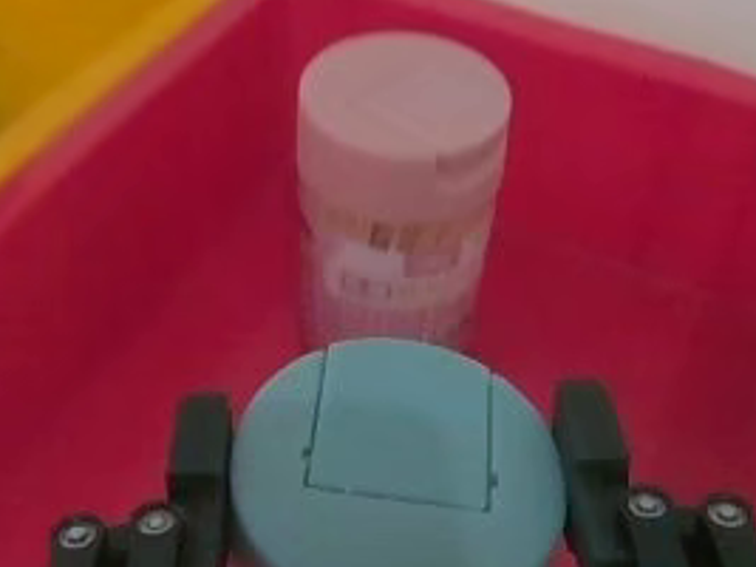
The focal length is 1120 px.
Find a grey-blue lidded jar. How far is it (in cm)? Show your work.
Position in the image: (389, 506)
Edge pixels: (233, 504), (564, 492)
Span in the image = √((564 − 233)² + (504 − 492)²) = 331 px
Actual span ≈ 4.7 cm
Distance = focal length × actual span / span in the image = 1120 × 4.7 / 331 = 15.9 cm
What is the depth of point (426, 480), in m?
0.16
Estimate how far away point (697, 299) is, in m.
0.33
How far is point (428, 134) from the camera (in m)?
0.25
